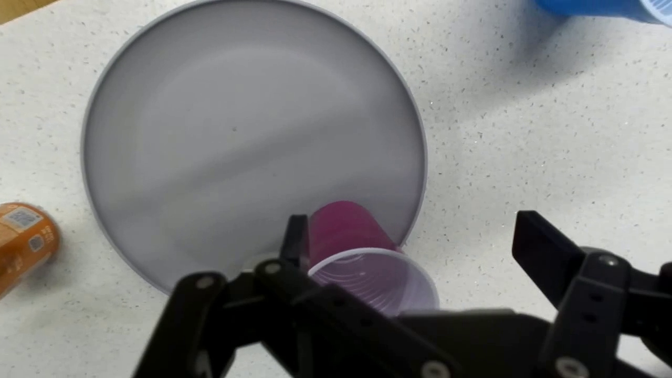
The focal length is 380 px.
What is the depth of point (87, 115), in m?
0.27
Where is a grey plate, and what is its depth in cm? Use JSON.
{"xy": [253, 125], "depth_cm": 29.8}
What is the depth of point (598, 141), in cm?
33.3
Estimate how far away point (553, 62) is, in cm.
30.8
